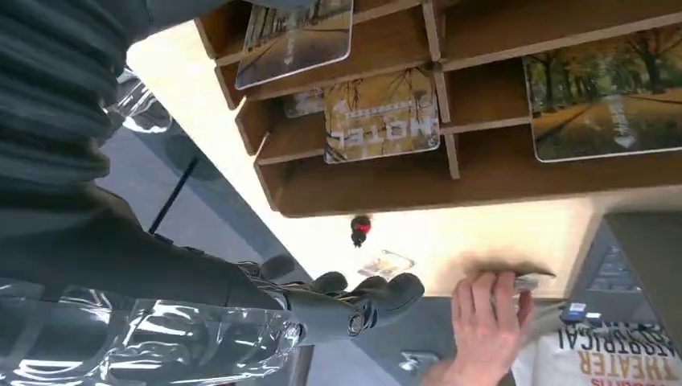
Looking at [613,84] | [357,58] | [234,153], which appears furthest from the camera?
[234,153]

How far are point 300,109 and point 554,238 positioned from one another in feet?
1.095

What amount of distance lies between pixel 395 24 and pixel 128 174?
184.8 centimetres

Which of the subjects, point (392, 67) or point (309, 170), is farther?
point (309, 170)

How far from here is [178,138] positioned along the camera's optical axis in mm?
1439

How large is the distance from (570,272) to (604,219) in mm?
126

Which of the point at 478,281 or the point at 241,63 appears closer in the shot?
the point at 241,63

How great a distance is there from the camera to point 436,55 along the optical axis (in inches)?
5.33

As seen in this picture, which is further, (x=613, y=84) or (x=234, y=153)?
(x=234, y=153)

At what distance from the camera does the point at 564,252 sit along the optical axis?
0.398 m

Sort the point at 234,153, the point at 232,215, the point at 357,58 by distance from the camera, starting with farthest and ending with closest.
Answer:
the point at 232,215, the point at 234,153, the point at 357,58

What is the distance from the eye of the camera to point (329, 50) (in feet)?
0.433

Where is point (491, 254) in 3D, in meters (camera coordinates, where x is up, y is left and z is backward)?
(-0.073, -0.185, -0.426)

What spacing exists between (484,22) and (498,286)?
0.354 metres

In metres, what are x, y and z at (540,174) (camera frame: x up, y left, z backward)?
(0.009, -0.084, -0.145)

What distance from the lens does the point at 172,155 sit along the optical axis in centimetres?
152.7

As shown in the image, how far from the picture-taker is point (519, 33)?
13.1 centimetres

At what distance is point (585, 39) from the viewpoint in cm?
11.9

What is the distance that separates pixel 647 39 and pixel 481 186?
3.02 inches

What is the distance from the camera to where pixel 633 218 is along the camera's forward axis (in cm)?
32.0

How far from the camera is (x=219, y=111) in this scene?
1.032 ft

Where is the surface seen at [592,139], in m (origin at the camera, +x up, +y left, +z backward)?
(0.019, -0.087, -0.119)

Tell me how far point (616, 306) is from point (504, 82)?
1.486 feet
